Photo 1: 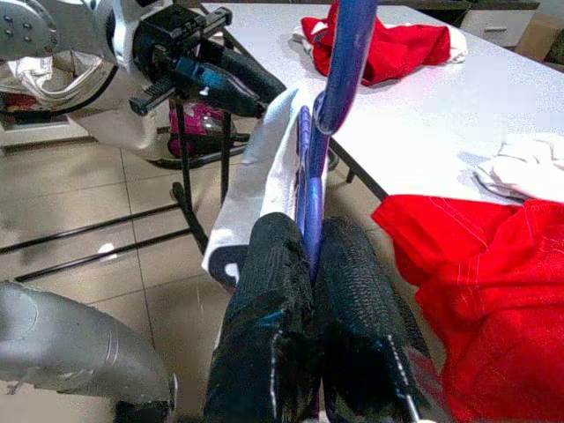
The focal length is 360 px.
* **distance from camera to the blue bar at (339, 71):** 6.3 centimetres.
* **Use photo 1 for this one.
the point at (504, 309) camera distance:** 30.5 centimetres.
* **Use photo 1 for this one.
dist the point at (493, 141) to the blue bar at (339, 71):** 57.8 centimetres.
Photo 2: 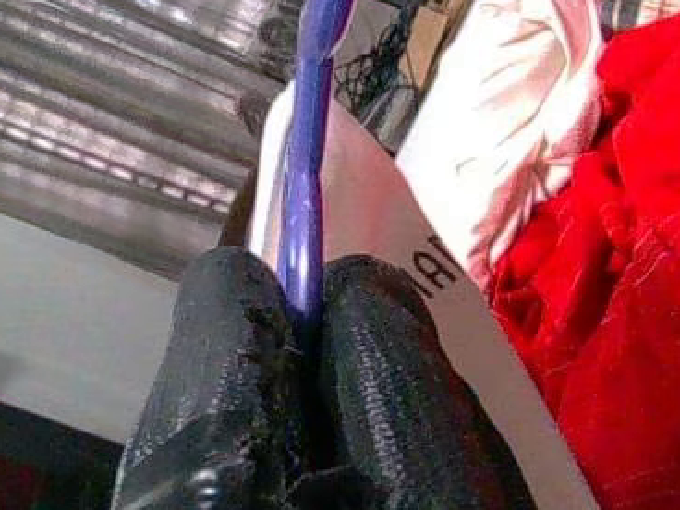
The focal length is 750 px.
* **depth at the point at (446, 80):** 47.6 centimetres.
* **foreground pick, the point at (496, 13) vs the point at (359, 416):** The point at (359, 416).
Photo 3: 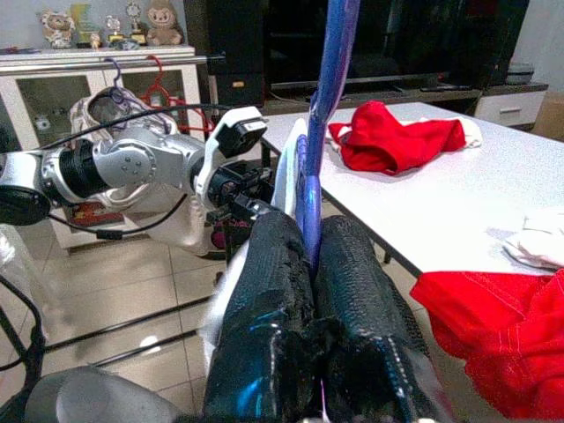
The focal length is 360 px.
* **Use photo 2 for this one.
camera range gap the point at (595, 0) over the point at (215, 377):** 35.8 centimetres.
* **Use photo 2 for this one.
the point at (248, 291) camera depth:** 8.1 centimetres.
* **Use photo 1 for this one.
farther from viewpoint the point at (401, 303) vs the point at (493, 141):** The point at (493, 141).
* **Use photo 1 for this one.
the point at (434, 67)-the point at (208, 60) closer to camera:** The point at (208, 60).
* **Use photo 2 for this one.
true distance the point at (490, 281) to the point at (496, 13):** 15.4 centimetres.
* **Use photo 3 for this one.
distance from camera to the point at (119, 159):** 37.9 centimetres.
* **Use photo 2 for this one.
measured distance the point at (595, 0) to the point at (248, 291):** 39.9 centimetres.
